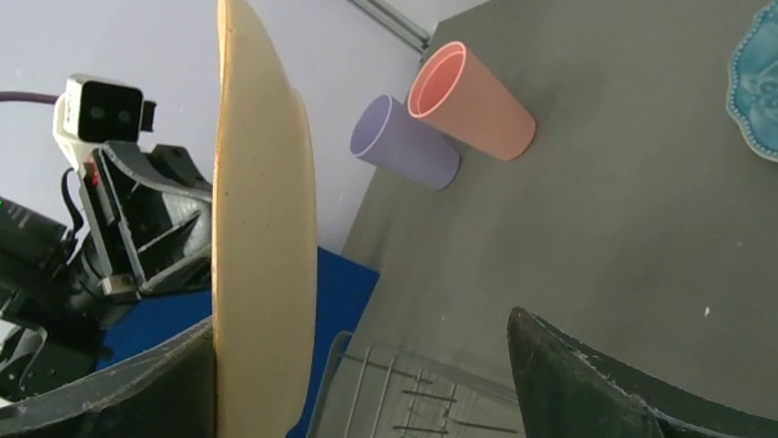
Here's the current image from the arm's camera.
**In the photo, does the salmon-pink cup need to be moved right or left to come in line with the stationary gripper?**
left

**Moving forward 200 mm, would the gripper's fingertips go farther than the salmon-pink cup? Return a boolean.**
false

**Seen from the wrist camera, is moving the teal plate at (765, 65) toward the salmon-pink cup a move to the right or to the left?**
left

